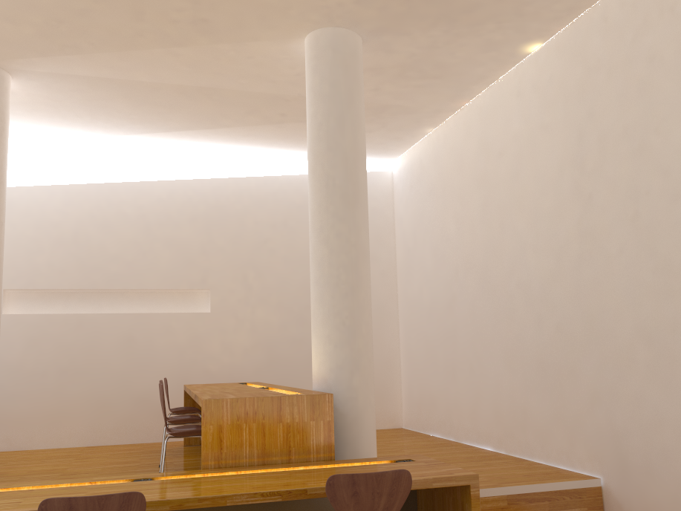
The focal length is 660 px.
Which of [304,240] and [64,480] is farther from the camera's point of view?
[304,240]

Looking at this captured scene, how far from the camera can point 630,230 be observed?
13.2ft

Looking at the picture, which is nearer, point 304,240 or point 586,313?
point 586,313

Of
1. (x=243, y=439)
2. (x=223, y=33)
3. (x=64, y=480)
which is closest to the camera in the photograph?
(x=64, y=480)

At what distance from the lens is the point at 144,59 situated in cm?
528

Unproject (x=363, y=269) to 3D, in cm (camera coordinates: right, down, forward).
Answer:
(16, 9, 453)

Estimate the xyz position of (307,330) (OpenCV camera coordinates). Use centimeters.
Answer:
(-39, 86, 761)

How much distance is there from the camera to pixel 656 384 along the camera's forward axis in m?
3.77

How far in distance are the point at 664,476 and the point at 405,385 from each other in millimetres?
4136

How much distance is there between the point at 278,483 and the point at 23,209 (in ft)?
17.1

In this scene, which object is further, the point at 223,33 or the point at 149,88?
the point at 149,88

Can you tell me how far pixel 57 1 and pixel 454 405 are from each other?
4.78 m

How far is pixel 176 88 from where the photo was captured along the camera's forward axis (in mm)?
5860

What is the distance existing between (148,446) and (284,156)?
358 cm

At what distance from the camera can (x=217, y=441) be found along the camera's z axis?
366 centimetres

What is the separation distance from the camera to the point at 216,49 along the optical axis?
509 centimetres

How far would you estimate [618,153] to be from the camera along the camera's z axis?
414cm

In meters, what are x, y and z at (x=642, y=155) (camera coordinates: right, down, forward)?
(1.80, -0.60, 3.93)

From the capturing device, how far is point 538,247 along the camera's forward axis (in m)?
5.00

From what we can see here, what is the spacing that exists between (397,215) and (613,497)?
14.8 feet

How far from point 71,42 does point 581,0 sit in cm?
367

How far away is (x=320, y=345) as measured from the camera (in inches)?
175

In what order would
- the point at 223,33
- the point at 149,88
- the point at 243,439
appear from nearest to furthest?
the point at 243,439 < the point at 223,33 < the point at 149,88
